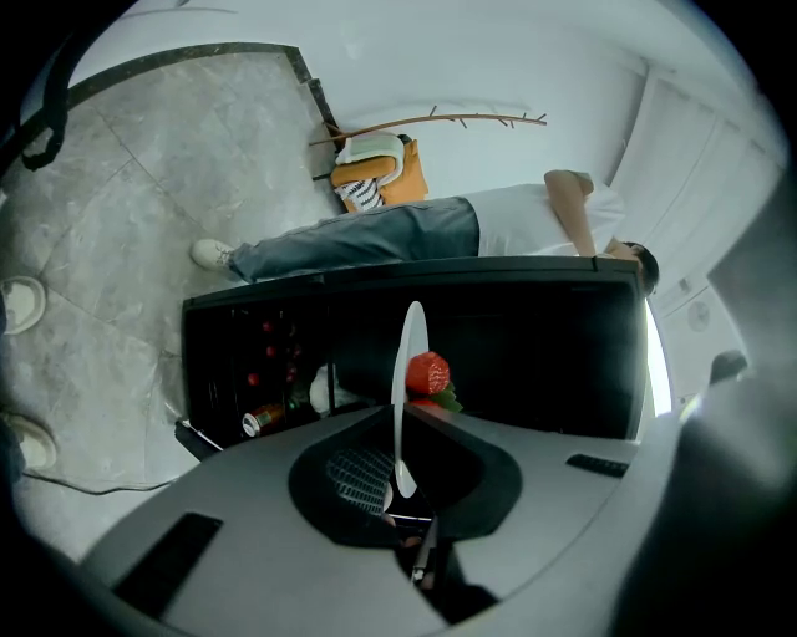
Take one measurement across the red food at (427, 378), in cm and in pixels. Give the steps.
Actual span ≈ 2.9 cm
Opposite edges: (427, 352), (427, 395)
Apparent span = 395 - 352 = 43 px
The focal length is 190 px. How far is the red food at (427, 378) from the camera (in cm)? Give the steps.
Depth = focal length · actual span / apparent span = 190 · 2.9 / 43 = 12.8 cm
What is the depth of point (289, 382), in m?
0.44
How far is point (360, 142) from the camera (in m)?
0.94
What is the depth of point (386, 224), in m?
0.36
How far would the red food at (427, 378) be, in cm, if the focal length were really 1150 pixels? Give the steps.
Depth = focal length · actual span / apparent span = 1150 · 2.9 / 43 = 77.6 cm
